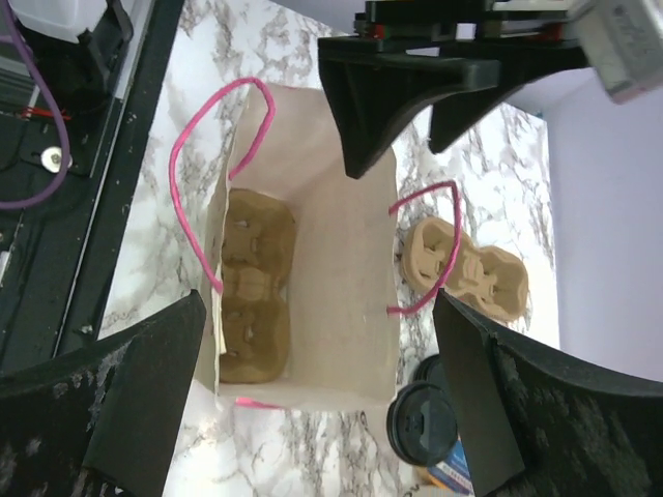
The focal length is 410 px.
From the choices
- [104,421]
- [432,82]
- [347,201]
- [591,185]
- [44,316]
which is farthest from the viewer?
[591,185]

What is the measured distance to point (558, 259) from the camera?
29.90 inches

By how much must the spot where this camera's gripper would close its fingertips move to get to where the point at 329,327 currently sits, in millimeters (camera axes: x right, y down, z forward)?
(2, 53, 234)

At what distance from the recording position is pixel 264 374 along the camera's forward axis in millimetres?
451

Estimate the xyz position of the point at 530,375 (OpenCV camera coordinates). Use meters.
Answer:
(0.038, 0.024, 0.077)

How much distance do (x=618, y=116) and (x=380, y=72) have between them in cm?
70.4

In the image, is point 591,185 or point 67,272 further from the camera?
point 591,185

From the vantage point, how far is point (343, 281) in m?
0.370

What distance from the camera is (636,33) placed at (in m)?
0.141

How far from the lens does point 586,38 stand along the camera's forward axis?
15.4 cm

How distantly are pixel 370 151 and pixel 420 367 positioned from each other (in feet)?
1.342

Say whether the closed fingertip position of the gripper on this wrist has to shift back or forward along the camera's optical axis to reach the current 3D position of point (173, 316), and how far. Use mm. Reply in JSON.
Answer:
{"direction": "back", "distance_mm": 28}

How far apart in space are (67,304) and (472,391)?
457 mm

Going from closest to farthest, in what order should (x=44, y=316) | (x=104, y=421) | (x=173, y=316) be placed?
(x=104, y=421) < (x=173, y=316) < (x=44, y=316)

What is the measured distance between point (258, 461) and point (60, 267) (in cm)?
31.1

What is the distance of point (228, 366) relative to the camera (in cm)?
44.5

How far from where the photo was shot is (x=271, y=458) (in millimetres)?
480

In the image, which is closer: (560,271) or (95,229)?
(95,229)

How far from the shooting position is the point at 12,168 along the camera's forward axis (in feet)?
1.419

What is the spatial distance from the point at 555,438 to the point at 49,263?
50.1 cm

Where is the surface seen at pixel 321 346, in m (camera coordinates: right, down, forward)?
(-0.012, 0.093, 0.393)

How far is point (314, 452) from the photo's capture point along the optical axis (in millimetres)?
501

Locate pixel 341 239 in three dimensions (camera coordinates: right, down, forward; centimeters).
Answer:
(0.7, -1.0, 38.1)

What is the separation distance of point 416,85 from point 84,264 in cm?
41.8

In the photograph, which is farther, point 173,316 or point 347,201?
point 347,201

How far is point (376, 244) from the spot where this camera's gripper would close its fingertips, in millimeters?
182

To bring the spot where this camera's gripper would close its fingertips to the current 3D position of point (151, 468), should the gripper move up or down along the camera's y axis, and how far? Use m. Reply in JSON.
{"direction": "down", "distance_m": 0.038}
